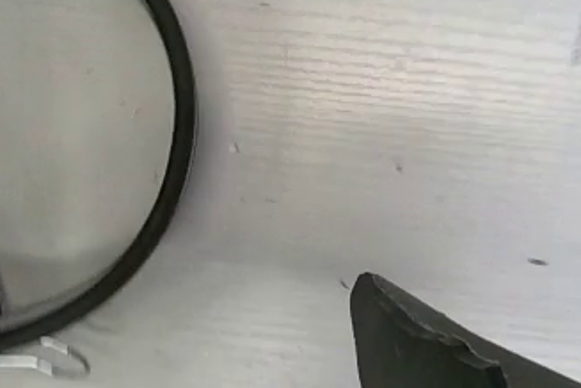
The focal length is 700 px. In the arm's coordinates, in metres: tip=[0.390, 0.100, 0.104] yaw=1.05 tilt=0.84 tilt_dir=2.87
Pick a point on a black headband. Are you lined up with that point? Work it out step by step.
Black headband: pixel (183, 116)
Going straight down, the gripper lands at: (249, 241)
Error right in the image ≈ -0.018 m
Error up in the image ≈ 0.042 m
Image right, in the arm's axes = (cos(yaw), sin(yaw)) = (cos(1.05), sin(1.05)) = (0.498, 0.867)
Image up, in the arm's axes = (-sin(yaw), cos(yaw)) = (-0.867, 0.498)
Move = error right × image right + error up × image up = -0.018 × (0.498, 0.867) + 0.042 × (-0.867, 0.498) = (-0.045, 0.005) m
Goal = tip + move = (0.390, 0.100) + (-0.045, 0.005) = (0.345, 0.105) m
Length of the move = √((-0.045)² + 0.005²) = 0.045 m
Lined up (within 0.02 m)? 0.045 ≥ 0.02, so no
